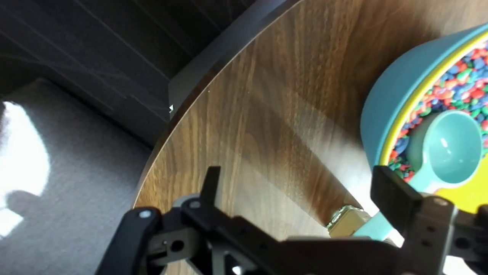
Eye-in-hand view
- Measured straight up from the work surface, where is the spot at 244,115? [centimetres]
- 0.0 centimeters
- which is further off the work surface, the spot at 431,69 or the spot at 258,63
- The spot at 431,69
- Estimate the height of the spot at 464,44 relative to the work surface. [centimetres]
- 6.8 centimeters
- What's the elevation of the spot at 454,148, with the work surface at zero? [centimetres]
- 5.5 centimeters
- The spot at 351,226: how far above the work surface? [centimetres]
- 3.2 centimeters
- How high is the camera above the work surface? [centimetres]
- 20.5 centimeters
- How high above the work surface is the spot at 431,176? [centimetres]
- 7.3 centimeters
